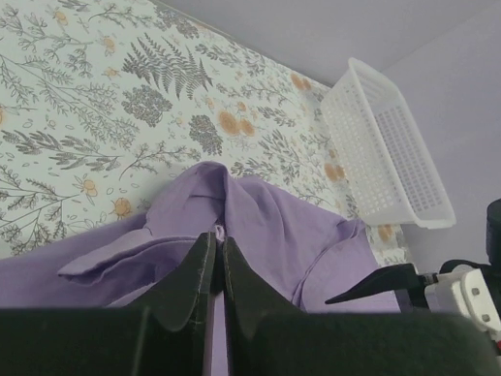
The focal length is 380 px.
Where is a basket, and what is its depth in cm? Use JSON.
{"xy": [396, 187], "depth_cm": 64.6}
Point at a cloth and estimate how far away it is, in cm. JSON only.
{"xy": [312, 253], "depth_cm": 56.5}
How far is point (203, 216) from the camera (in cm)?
43.5
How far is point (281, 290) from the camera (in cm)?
48.2
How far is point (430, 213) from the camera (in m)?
0.814
